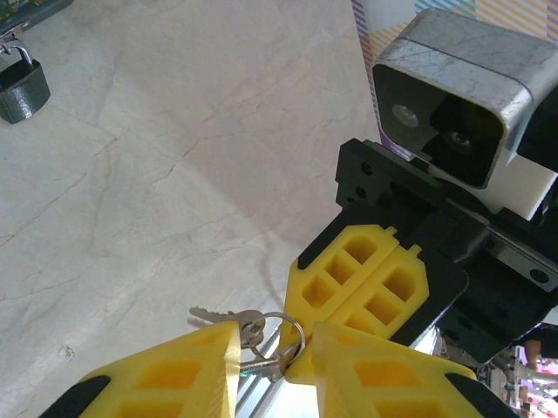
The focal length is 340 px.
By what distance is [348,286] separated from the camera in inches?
4.94

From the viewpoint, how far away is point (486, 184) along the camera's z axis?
10.6 centimetres

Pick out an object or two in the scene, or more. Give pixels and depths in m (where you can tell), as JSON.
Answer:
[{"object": "small padlock", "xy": [22, 90], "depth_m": 0.194}, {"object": "key ring", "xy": [292, 334]}]

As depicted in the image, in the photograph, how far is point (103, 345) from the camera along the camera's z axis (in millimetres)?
259

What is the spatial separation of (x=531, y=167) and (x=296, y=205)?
0.35 metres

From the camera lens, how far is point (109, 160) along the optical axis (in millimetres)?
260

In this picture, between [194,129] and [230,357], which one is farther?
[194,129]

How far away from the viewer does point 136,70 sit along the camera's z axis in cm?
27.4

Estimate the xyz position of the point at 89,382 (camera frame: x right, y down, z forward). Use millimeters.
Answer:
(-33, 31, 61)

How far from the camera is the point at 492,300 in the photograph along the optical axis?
0.450ft

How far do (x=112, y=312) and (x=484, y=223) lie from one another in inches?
10.10

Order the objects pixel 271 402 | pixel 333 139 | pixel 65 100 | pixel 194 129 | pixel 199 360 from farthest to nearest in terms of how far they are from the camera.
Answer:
pixel 333 139, pixel 271 402, pixel 194 129, pixel 65 100, pixel 199 360

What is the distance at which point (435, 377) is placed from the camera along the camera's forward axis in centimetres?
6.2

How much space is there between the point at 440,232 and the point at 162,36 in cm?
27.9

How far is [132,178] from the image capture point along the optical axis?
274 millimetres

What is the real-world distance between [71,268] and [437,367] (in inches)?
9.77

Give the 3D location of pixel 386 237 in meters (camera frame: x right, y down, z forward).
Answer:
(0.043, 0.010, 0.130)

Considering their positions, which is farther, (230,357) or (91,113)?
(91,113)
